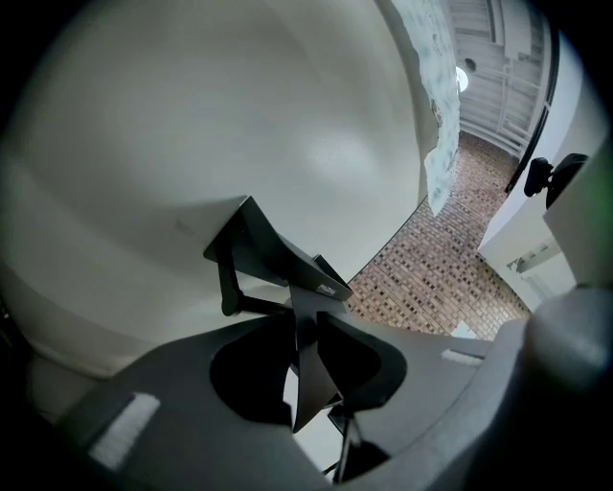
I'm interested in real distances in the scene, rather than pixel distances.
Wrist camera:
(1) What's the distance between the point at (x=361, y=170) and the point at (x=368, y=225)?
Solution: They're about 0.142m apart.
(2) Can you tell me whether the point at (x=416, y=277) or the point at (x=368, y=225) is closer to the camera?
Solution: Going with the point at (x=368, y=225).
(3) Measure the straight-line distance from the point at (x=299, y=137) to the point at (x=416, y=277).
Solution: 2.311m or so.
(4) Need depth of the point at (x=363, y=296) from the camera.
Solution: Looks like 2.036m.
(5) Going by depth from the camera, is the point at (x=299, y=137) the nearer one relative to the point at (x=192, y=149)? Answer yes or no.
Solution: no
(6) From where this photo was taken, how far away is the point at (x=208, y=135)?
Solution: Somewhere near 0.098m.
